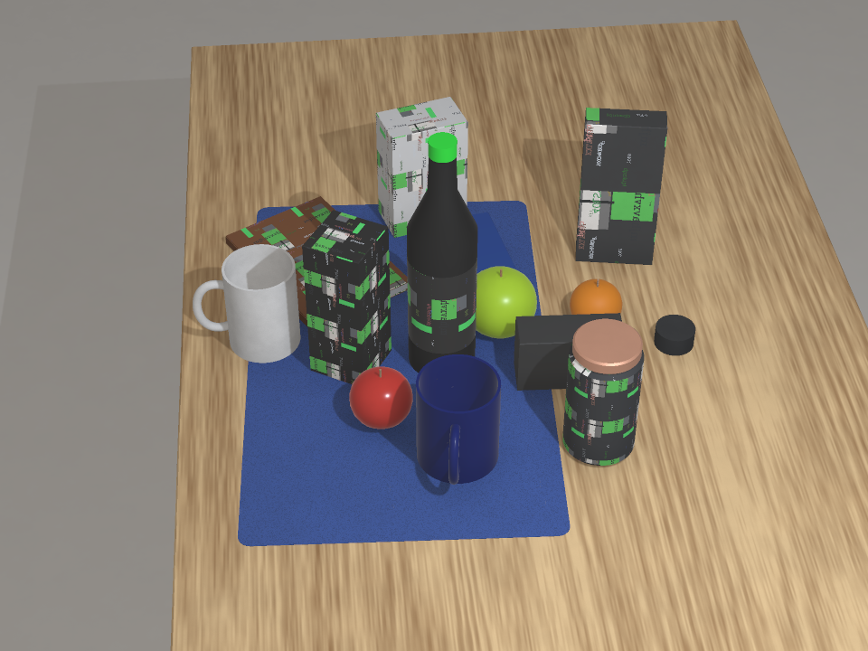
Tell me how far it is between the bottle at (x=441, y=263) and the box at (x=347, y=296). Use m. Roughly is fine.

Roughly 0.1 m.

Quick sanity check: the point at (x=620, y=445) more than 0.8 m out from the camera? (Y/N)

Y.

How far from the camera would you say the mug at (x=457, y=434) is? Use m. Roughly is fine.

Roughly 1.7 m.

The mug at (x=457, y=434) from the point at (x=28, y=561), distance? Use m. Roughly is fine.

Roughly 1.0 m.

